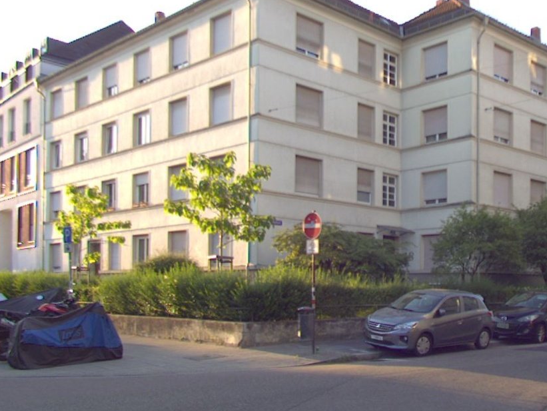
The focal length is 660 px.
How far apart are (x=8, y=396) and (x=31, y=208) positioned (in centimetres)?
3860

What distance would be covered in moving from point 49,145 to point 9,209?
26.4ft

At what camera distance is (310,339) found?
48.3 feet

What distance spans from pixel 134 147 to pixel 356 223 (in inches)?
486

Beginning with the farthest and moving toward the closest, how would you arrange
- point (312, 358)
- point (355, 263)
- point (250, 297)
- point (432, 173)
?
point (432, 173) > point (355, 263) > point (250, 297) > point (312, 358)

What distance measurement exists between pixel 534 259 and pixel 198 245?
1489 centimetres

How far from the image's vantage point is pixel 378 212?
32.2m

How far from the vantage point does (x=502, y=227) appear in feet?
76.6

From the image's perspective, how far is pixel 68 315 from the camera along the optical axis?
14346mm

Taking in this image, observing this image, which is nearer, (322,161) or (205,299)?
(205,299)

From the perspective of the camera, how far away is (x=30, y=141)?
46.3m

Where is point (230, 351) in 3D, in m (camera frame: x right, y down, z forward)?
(-0.99, 3.32, 15.64)

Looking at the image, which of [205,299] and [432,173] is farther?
[432,173]

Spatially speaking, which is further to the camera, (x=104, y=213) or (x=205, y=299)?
(x=104, y=213)

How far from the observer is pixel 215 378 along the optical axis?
1123cm

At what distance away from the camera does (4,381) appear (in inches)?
461

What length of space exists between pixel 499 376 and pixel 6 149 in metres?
45.9

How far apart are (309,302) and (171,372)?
18.1 feet

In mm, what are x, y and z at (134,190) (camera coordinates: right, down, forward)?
(-6890, -660, 35769)

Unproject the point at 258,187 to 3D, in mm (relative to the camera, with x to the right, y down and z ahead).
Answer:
(-420, -586, 22800)

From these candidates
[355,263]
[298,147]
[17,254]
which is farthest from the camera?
[17,254]

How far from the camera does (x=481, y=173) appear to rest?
30.5 m

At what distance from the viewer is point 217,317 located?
1721 cm
